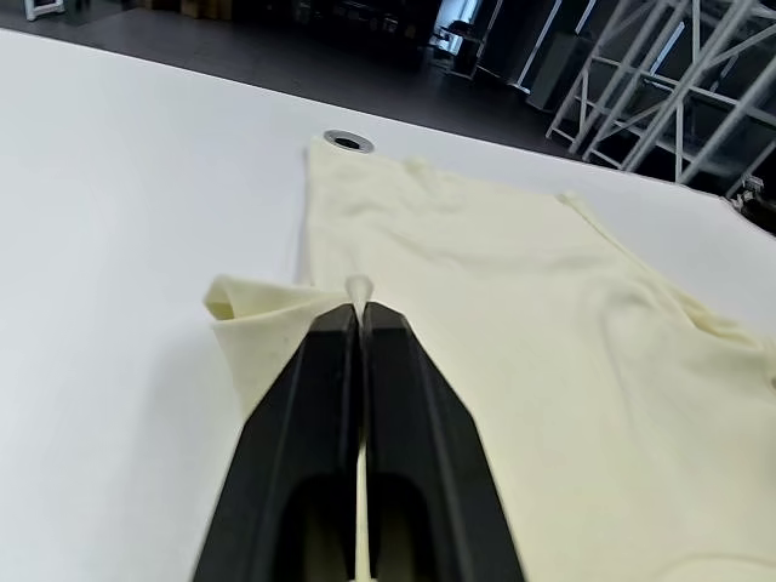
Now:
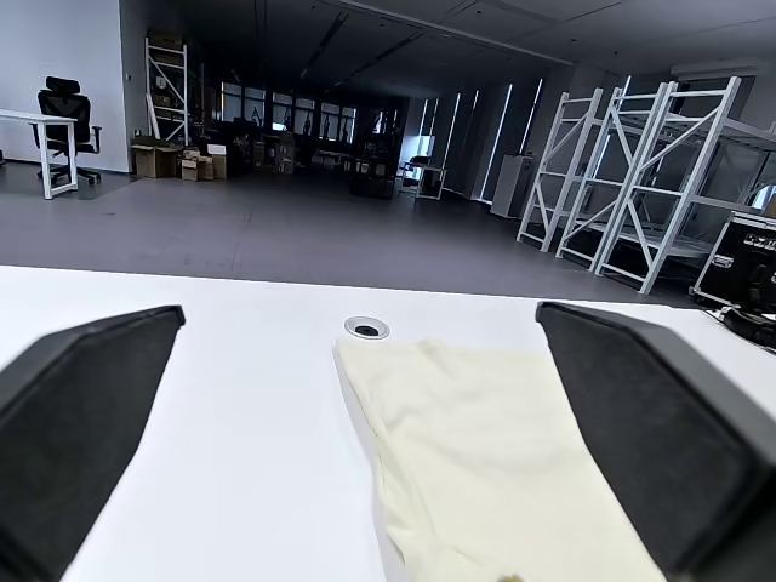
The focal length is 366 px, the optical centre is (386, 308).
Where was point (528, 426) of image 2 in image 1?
[500, 244]
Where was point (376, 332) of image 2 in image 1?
[357, 147]
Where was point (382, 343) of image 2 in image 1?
[361, 155]
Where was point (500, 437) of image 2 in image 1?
[466, 244]
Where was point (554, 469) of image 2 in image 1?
[515, 276]
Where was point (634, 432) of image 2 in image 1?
on the gripper
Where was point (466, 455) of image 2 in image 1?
[424, 248]
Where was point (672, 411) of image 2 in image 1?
on the gripper
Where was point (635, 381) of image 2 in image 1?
on the gripper
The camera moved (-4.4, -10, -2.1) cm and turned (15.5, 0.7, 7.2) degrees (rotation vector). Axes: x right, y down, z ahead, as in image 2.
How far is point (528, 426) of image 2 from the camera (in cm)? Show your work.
Match in image 1: (500, 244)
Lens distortion: small
With the camera's turn undone = (500, 244) rotated by (-15.5, -0.7, -7.2) degrees = (491, 330)
Parallax in y = 330 - 426 = -96 px
Pixels from centre = 330 - 308 = 22 px
Depth = (focal length × move down - pixels from centre × move ahead) / parallax = (366 × (-10) - 22 × (-2.1)) / (-96) = (-3660 - (-46.2)) / (-96) = -3613.8 / (-96) = 37.6 cm
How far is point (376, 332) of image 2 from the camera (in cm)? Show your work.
Match in image 1: (357, 147)
Lens distortion: small
With the camera's turn undone = (357, 147) rotated by (-15.5, -0.7, -7.2) degrees = (342, 259)
Parallax in y = 259 - 332 = -73 px
Pixels from centre = 259 - 308 = -49 px
Depth = (focal length × move down - pixels from centre × move ahead) / parallax = (366 × (-10) - (-49) × (-2.1)) / (-73) = (-3660 - 102.9) / (-73) = -3762.9 / (-73) = 51.5 cm
